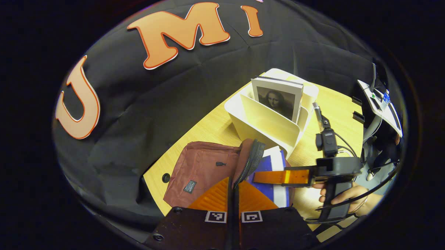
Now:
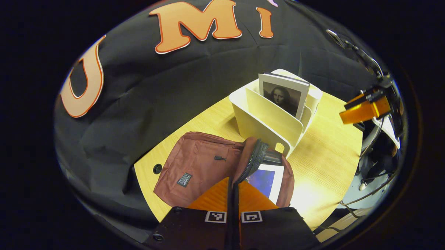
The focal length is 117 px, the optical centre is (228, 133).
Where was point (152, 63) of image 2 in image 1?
[144, 79]
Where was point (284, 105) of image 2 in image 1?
[280, 108]
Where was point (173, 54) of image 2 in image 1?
[163, 67]
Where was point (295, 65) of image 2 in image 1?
[289, 60]
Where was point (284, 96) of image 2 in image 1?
[279, 99]
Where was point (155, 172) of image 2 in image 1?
[164, 180]
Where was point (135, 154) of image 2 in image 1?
[143, 166]
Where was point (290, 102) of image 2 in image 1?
[285, 105]
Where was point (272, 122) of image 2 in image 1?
[270, 125]
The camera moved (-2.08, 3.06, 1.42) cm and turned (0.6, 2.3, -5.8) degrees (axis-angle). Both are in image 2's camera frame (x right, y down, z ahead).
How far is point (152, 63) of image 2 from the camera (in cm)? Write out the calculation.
Same point in image 1: (144, 79)
Lens distortion: too large to triangulate
Estimated depth: about 25.8 cm
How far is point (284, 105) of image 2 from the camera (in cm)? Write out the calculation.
Same point in image 1: (280, 108)
Lens distortion: too large to triangulate
Estimated depth: about 34.7 cm
